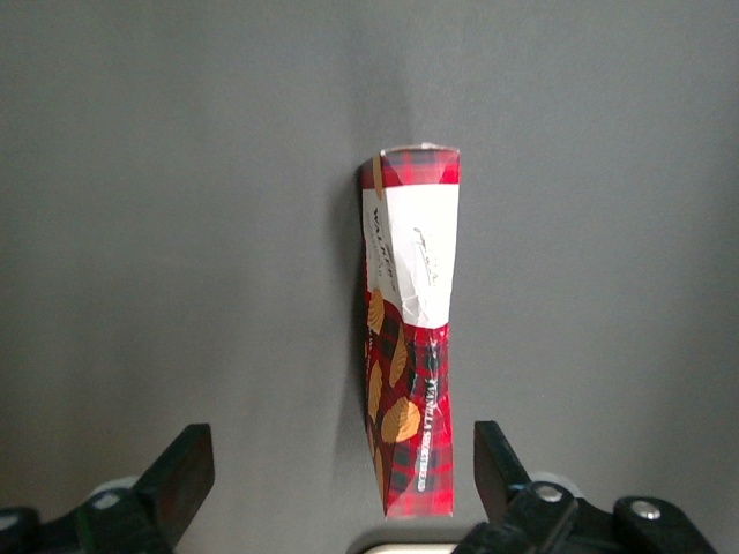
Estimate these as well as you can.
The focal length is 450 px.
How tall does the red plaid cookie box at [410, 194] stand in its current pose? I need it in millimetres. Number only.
112
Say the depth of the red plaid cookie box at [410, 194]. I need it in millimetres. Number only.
225
